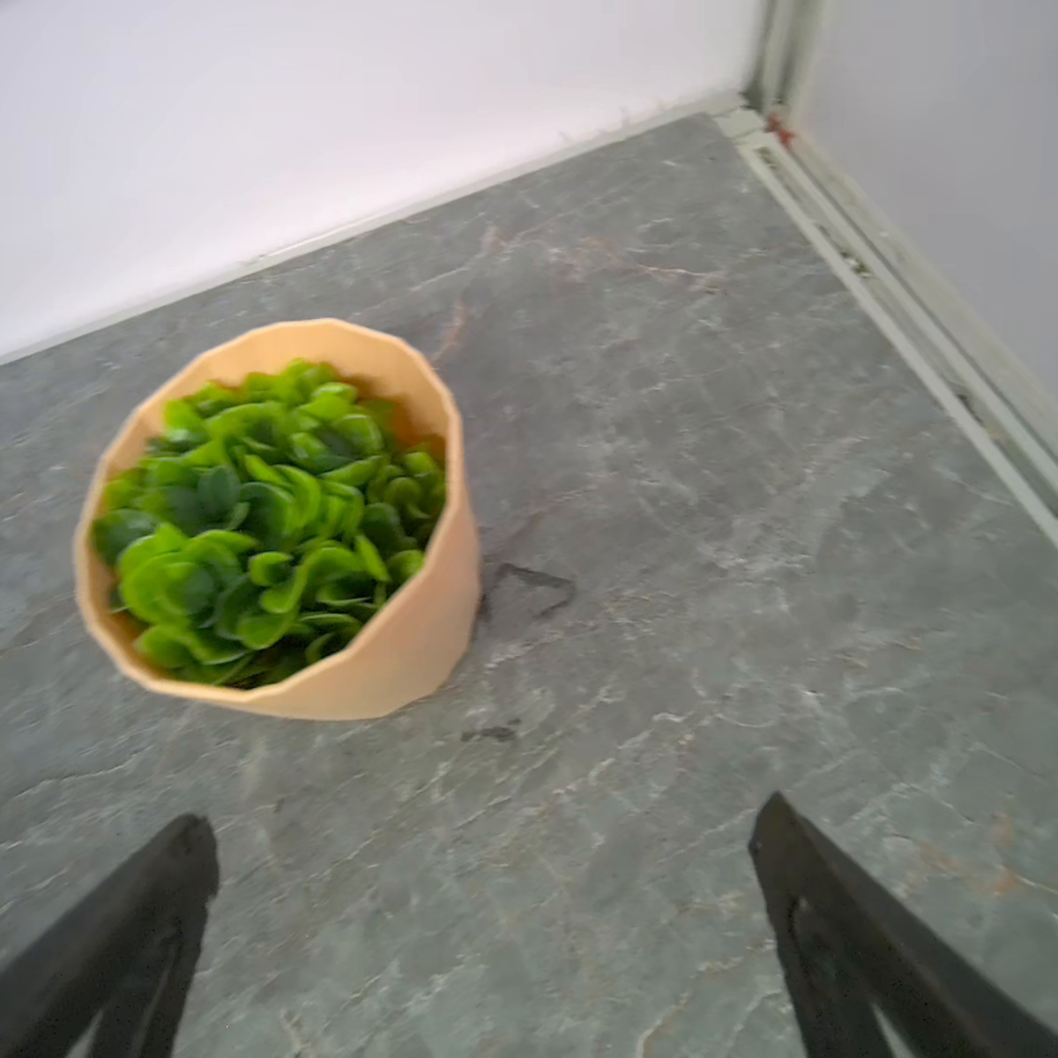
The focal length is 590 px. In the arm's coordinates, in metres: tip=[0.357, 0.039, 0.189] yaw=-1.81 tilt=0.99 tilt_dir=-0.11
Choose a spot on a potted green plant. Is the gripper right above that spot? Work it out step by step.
Potted green plant: at (272, 522)
Where the gripper would land: (562, 856)
Gap right in the picture ≈ -0.080 m
Gap up in the picture ≈ 0.091 m
Picture right, in the arm's axes = (cos(yaw), sin(yaw)) = (cos(-1.81), sin(-1.81)) = (-0.237, -0.972)
Picture up, in the arm's axes = (-sin(yaw), cos(yaw)) = (0.972, -0.237)
Move = gap right × picture right + gap up × picture up = -0.080 × (-0.237, -0.972) + 0.091 × (0.972, -0.237) = (0.107, 0.056) m
Target = tip + move = (0.357, 0.039) + (0.107, 0.056) = (0.464, 0.095) m
Length of the move = √(0.107² + 0.056²) = 0.121 m
Lined up (within 0.02 m)? 0.121 ≥ 0.02, so no
